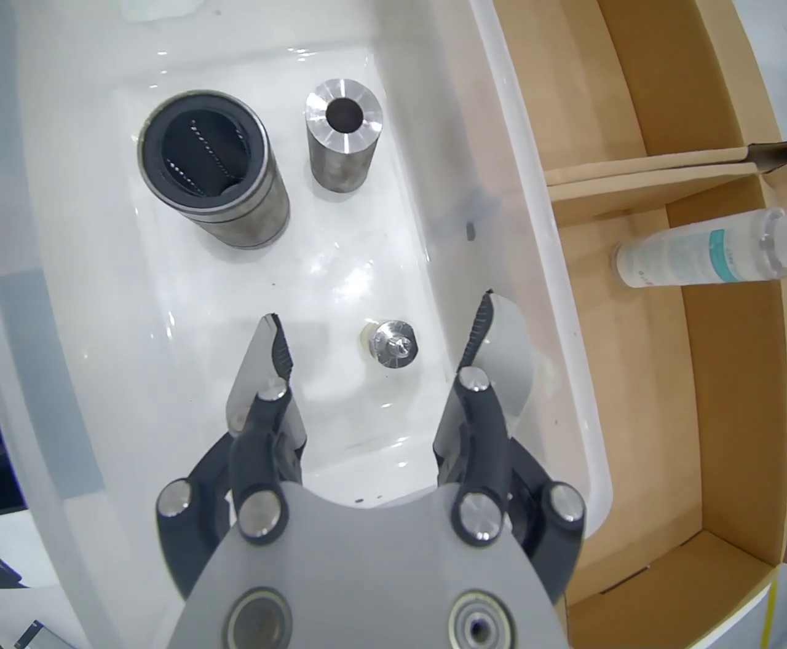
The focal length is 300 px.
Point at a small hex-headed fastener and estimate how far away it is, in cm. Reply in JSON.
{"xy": [393, 351], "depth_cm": 14.7}
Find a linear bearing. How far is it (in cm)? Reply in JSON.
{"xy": [212, 179], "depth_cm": 15.8}
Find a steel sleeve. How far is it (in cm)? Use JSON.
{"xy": [344, 144], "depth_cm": 14.3}
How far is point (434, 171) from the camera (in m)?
0.169
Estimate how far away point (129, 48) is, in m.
0.151
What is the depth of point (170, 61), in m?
0.168
